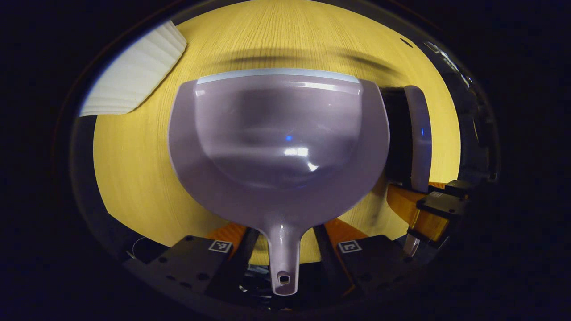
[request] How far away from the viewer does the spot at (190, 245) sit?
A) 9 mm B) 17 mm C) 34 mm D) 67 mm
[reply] D
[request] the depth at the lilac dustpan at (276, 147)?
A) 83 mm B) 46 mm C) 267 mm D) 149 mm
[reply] D
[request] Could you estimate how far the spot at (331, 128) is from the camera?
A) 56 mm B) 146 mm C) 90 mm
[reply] B
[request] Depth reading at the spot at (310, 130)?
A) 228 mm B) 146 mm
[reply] B
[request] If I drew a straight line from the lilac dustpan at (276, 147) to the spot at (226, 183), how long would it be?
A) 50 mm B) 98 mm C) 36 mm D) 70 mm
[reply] D
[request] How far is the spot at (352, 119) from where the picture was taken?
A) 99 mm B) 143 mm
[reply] B
